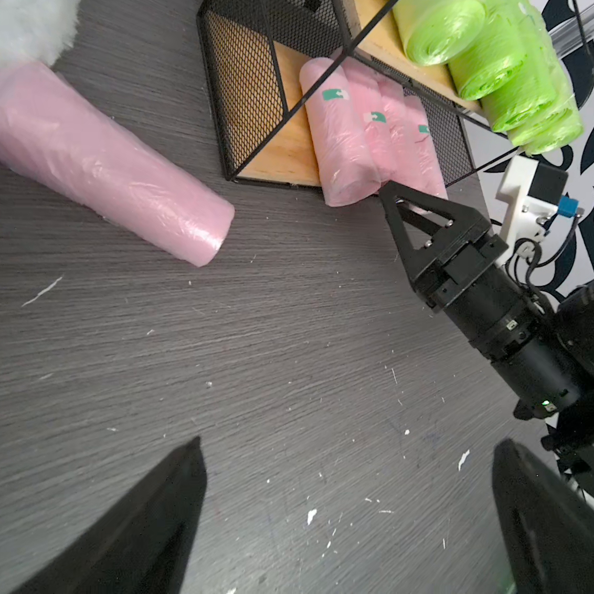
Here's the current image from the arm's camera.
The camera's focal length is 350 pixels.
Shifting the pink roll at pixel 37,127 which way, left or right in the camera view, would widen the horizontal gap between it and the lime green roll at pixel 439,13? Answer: Left
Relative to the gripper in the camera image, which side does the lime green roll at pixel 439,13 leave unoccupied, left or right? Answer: Left
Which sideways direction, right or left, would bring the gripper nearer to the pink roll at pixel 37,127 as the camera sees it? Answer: Left
